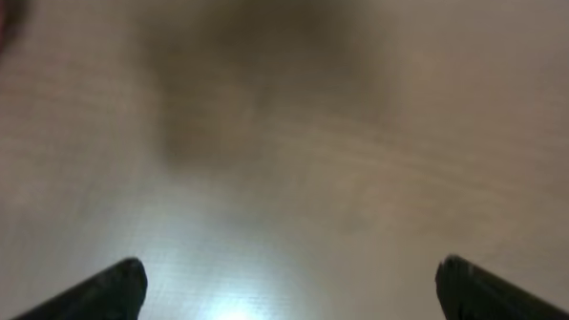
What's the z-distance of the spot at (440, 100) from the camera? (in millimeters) Approx. 215 mm.
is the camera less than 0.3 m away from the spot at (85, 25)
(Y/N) Y.
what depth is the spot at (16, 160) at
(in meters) Approx. 0.172 m.
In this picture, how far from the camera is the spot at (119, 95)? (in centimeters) Approx. 17.8 cm.
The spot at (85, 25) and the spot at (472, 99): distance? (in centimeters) Approx. 25.1 cm.
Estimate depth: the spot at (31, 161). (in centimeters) Approx. 17.3 cm.
